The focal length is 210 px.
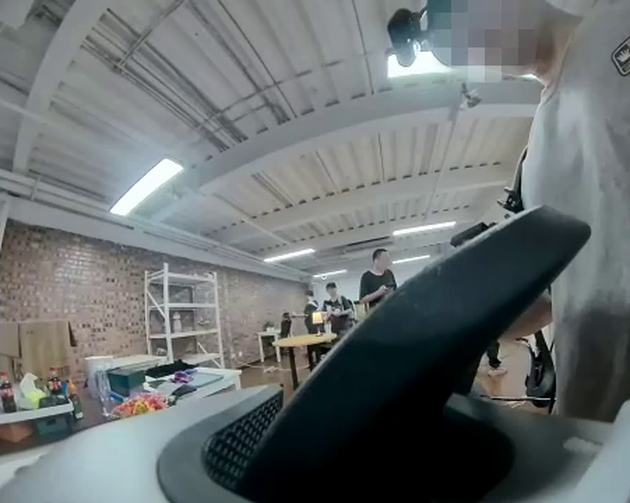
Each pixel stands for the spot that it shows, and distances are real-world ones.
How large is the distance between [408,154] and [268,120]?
5.813ft

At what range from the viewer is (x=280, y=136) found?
2.029 m

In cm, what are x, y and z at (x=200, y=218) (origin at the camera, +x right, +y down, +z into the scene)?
(-202.5, -62.6, 359.0)

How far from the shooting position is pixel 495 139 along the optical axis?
84.22 inches

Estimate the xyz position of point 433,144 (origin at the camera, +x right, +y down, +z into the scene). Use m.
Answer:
(1.471, -1.423, 2.391)

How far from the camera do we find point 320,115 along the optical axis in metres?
1.895

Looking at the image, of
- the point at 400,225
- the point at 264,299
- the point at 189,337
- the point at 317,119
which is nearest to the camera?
the point at 317,119

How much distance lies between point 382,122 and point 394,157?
1.042m

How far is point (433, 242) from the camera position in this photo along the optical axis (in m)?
4.510

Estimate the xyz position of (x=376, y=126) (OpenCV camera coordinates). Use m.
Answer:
(0.531, -1.153, 1.782)

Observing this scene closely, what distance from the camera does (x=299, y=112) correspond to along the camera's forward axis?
1.939 m

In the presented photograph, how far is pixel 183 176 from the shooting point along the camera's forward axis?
250.2cm

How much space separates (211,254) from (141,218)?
1748 millimetres

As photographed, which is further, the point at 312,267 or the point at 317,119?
the point at 312,267

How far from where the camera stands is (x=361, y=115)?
1.754 m

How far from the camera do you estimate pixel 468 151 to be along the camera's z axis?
8.049 feet

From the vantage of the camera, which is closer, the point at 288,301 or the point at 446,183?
the point at 446,183

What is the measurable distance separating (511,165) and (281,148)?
3480 millimetres

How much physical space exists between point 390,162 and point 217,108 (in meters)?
2.172

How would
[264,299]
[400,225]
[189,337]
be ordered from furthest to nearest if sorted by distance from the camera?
[264,299] → [400,225] → [189,337]

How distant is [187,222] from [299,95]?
117.37 inches

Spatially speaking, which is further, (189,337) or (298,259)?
(298,259)

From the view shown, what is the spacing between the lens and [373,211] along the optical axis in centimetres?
421.8
